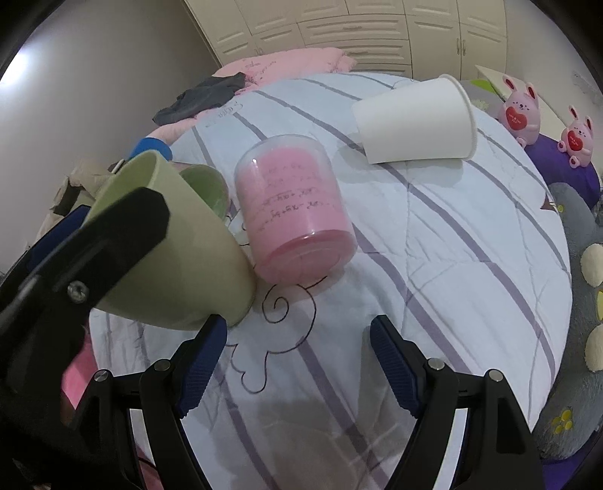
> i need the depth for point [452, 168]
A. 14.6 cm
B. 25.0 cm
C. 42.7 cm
A. 14.6 cm
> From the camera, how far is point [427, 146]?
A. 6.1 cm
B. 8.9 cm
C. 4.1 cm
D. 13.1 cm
D. 13.1 cm
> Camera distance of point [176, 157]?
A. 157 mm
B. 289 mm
B. 289 mm
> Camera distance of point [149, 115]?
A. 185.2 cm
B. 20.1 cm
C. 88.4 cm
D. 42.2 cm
A. 185.2 cm
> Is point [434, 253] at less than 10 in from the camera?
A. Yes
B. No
A. Yes
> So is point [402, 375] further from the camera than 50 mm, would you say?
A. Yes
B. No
A. Yes
